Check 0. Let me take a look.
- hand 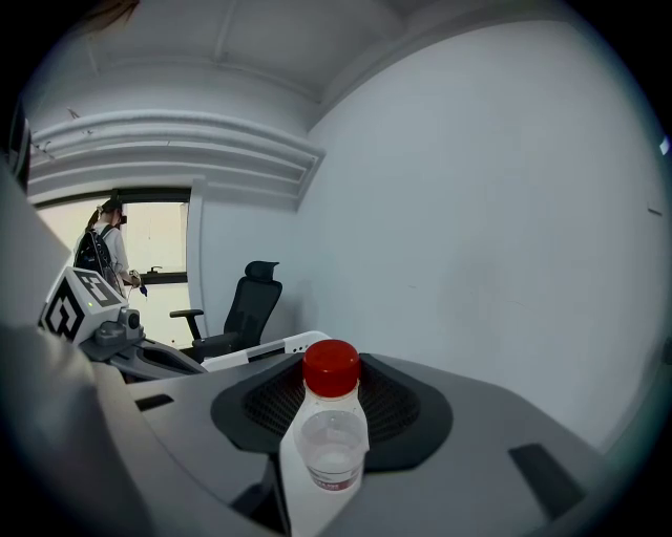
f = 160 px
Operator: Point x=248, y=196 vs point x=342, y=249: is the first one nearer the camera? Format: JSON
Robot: {"answer": false}
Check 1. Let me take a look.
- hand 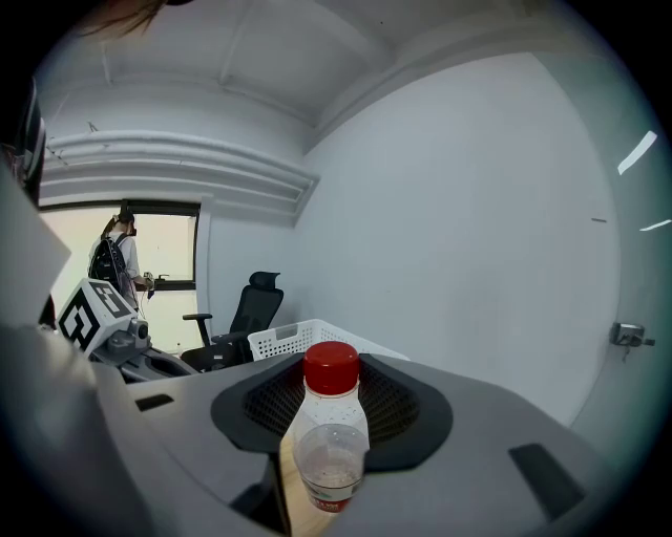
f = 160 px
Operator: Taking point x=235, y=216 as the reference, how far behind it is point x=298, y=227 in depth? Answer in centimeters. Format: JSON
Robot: {"answer_cm": 31.7}
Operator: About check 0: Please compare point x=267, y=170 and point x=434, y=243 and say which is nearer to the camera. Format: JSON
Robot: {"answer": "point x=434, y=243"}
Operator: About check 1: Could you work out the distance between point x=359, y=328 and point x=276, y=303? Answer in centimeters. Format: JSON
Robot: {"answer_cm": 66.7}
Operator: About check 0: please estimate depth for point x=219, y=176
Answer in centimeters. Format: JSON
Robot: {"answer_cm": 113.3}
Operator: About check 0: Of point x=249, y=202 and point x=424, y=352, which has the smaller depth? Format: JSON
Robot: {"answer": "point x=424, y=352"}
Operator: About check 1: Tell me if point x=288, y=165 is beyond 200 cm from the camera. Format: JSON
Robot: {"answer": false}
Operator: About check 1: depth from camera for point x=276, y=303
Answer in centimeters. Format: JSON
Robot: {"answer_cm": 120.6}
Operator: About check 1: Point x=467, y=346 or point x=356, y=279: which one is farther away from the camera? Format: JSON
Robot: {"answer": "point x=356, y=279"}
